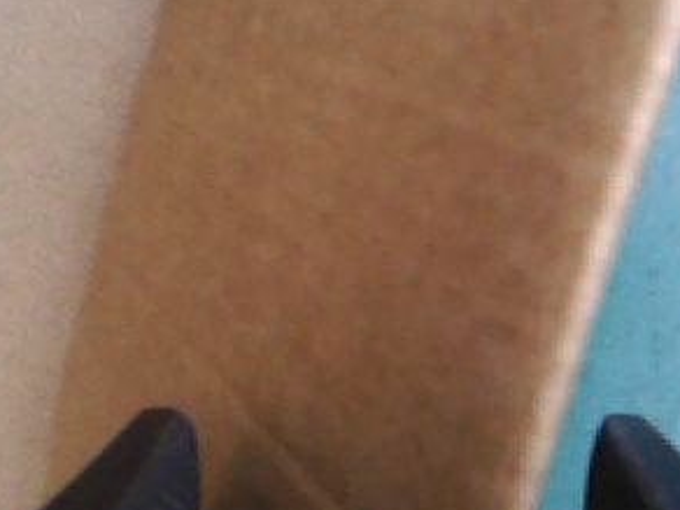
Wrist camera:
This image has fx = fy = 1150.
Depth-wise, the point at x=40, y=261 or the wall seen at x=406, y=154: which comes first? the wall seen at x=406, y=154
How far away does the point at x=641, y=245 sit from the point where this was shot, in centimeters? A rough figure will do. 19 centimeters
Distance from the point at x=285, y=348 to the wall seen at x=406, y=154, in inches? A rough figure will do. 1 inch
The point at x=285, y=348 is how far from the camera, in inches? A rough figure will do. 5 inches
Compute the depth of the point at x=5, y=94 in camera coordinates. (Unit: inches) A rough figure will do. 7 inches
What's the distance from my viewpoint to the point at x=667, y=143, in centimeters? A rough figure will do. 19 centimeters
